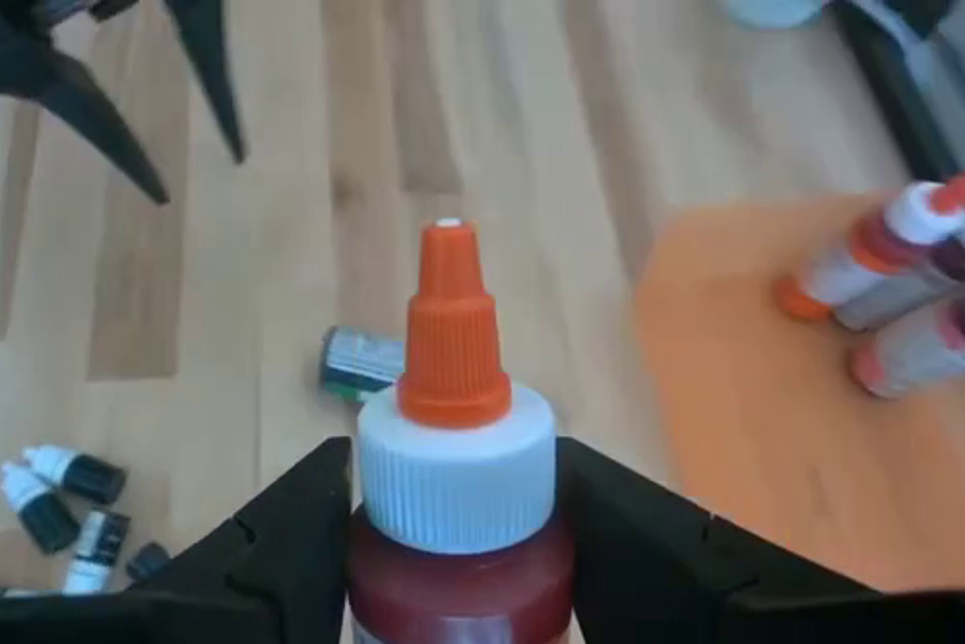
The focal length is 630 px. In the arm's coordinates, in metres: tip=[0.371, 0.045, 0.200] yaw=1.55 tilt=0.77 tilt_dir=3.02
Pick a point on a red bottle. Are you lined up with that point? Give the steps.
Red bottle: pixel (450, 534)
Spot straight below the gripper: (449, 460)
Offset right in the picture ≈ -0.006 m
Offset up in the picture ≈ -0.015 m
Picture right, in the arm's axes = (cos(yaw), sin(yaw)) = (cos(1.55), sin(1.55)) = (0.021, 1.000)
Picture up, in the arm's axes = (-sin(yaw), cos(yaw)) = (-1.000, 0.021)
Move = offset right × picture right + offset up × picture up = -0.006 × (0.021, 1.000) + (-0.015) × (-1.000, 0.021) = (0.015, -0.006) m
Goal = tip + move = (0.371, 0.045) + (0.015, -0.006) = (0.386, 0.039) m
Length of the move = √(0.015² + (-0.006)²) = 0.016 m
Lined up (within 0.02 m)? 0.016 < 0.02, so yes
